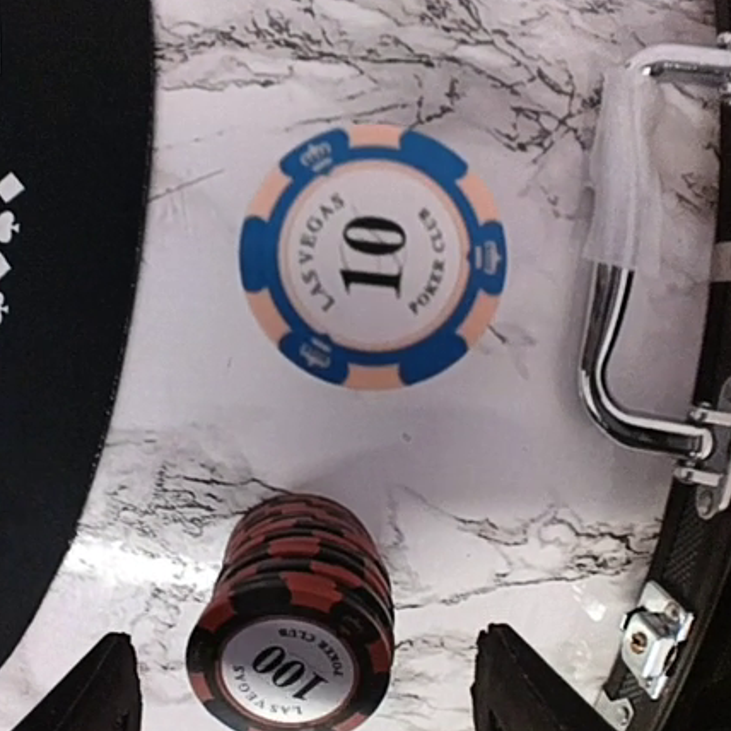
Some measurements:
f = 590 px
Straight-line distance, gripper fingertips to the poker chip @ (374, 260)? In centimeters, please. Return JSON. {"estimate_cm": 6.8}
